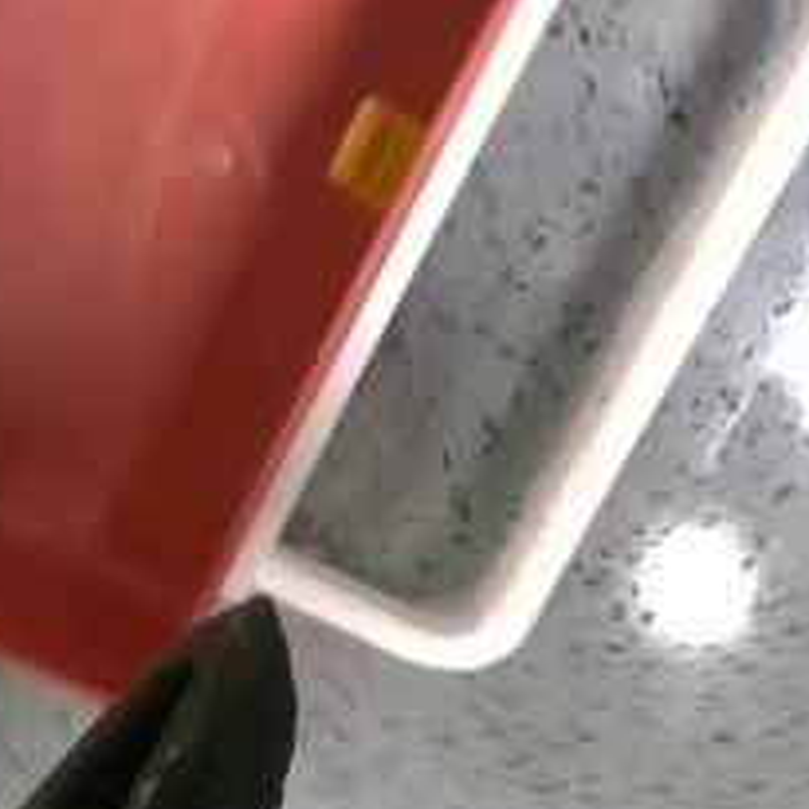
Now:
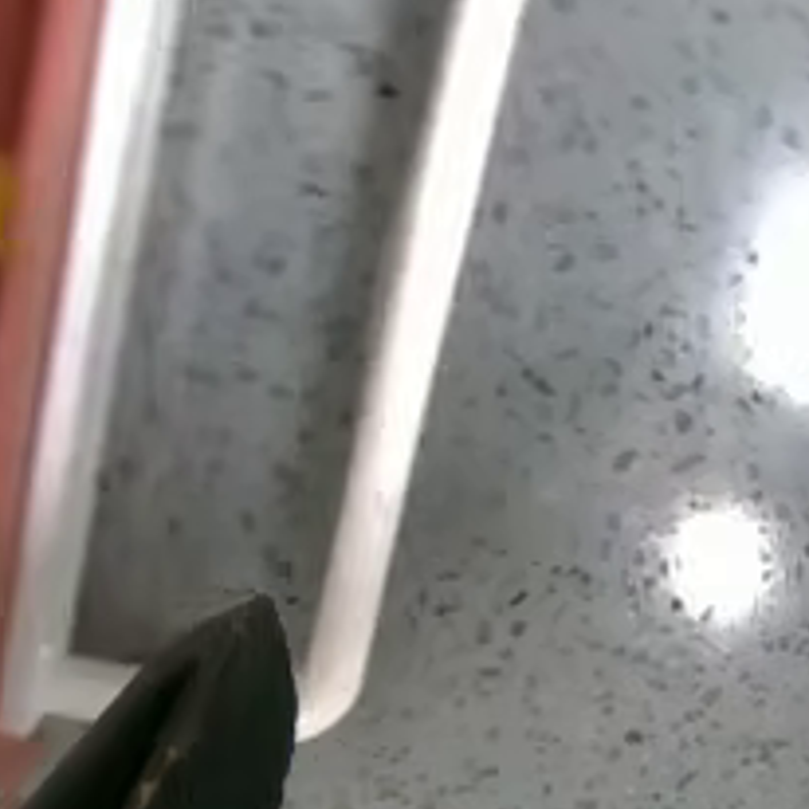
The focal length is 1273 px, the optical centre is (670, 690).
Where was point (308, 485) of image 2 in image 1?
[509, 441]
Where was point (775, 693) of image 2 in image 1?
out of view
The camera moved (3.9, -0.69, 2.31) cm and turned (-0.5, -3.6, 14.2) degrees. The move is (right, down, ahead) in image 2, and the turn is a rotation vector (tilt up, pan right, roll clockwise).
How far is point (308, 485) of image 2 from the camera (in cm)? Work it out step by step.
Same point in image 1: (509, 441)
Lens distortion: small
Without the rotation = (509, 441) rotated by (0.5, 3.6, -14.2) degrees = (532, 468)
Disparity in x = 532 - 308 = 224 px
Pixels from centre = 532 - 670 = -138 px
Depth = (focal length · move right - pixels from centre · move ahead) / disparity = (1273 · 3.9 - (-138) · 2.31) / 224 = (4964.7 - (-318.78)) / 224 = 5283.48 / 224 = 23.6 cm
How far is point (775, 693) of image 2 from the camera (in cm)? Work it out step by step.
Same point in image 1: out of view, so can't triangulate
Depth ≈ 26.9 cm
